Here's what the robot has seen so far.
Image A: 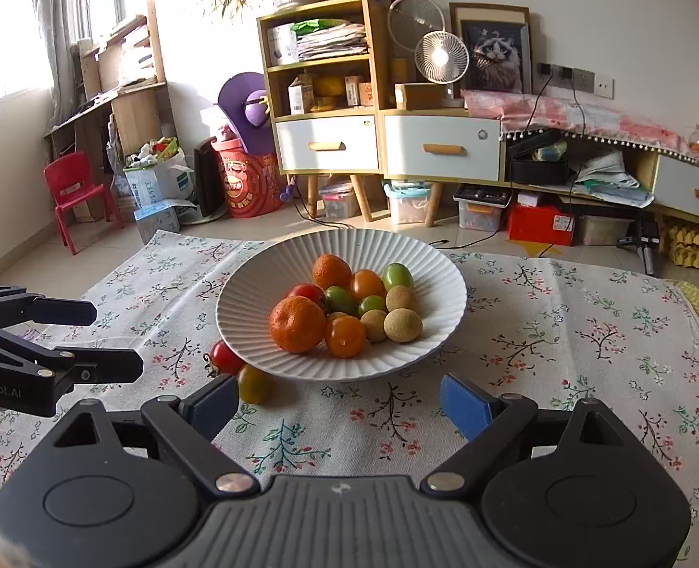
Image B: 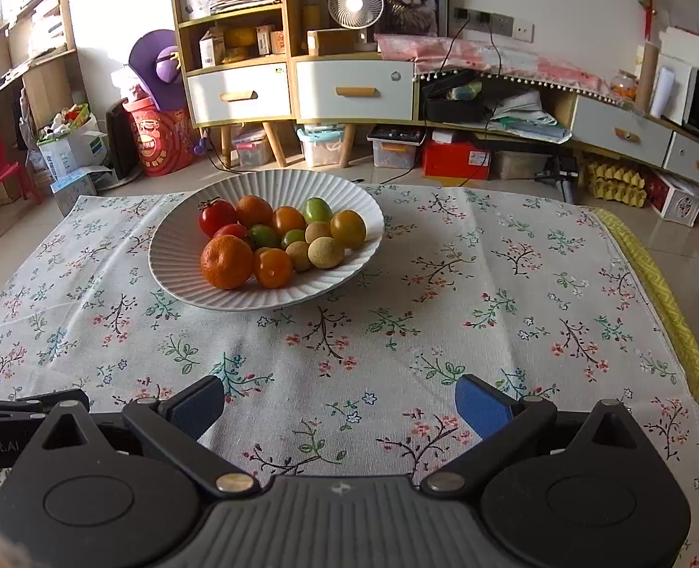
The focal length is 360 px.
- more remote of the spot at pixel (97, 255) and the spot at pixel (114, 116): spot at pixel (114, 116)
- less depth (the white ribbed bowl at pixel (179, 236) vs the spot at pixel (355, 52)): white ribbed bowl at pixel (179, 236)
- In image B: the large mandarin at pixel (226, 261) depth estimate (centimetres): 24.4
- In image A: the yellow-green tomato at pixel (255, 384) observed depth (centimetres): 24.2
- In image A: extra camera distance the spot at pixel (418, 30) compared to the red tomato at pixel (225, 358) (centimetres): 73.7
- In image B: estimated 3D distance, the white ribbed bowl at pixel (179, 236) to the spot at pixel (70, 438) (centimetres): 26.8
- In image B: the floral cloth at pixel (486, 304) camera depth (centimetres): 26.8
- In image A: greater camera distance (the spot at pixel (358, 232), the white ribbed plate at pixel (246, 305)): spot at pixel (358, 232)
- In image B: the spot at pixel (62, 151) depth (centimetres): 108.1
